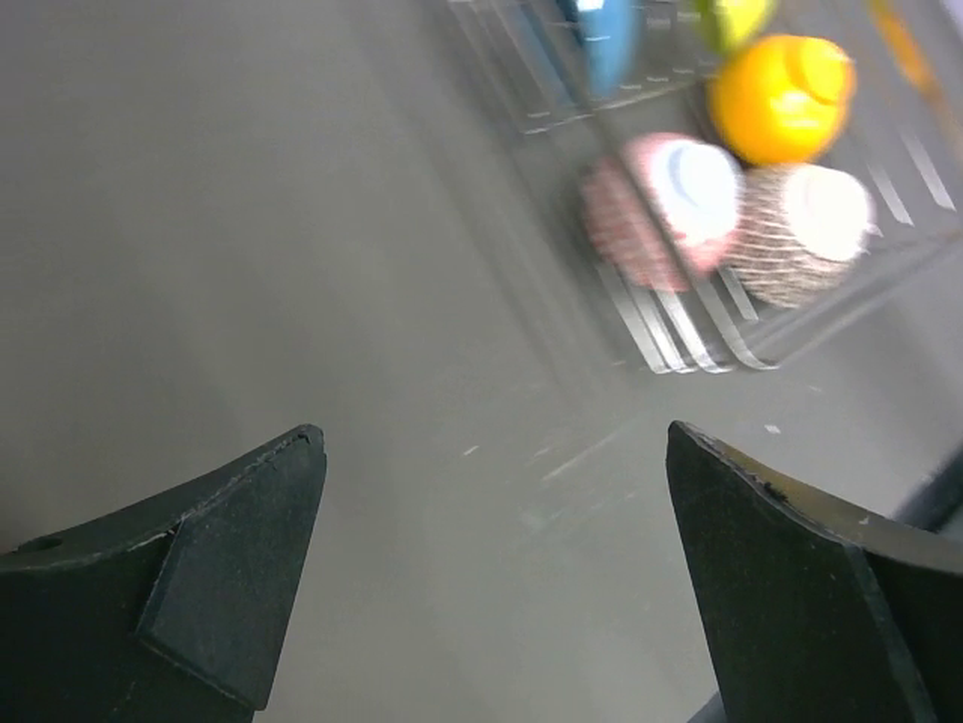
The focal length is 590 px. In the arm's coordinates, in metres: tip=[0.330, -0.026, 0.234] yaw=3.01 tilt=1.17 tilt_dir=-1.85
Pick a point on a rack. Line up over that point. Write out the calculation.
Rack: pixel (710, 327)
Going straight down, the gripper lands at: (382, 491)
Error right in the picture ~ 0.250 m
Error up in the picture ~ 0.130 m
Picture right, in the arm's axes = (cos(yaw), sin(yaw)) = (cos(3.01), sin(3.01)) = (-0.991, 0.131)
Picture up, in the arm's axes = (-sin(yaw), cos(yaw)) = (-0.131, -0.991)
Move = error right * picture right + error up * picture up = 0.250 * (-0.991, 0.131) + 0.130 * (-0.131, -0.991) = (-0.265, -0.096) m
Goal = tip + move = (0.330, -0.026) + (-0.265, -0.096) = (0.065, -0.122) m
Distance to move = sqrt((-0.265)**2 + (-0.096)**2) = 0.282 m
Lined up already (within 0.02 m)? 0.282 >= 0.02, so no
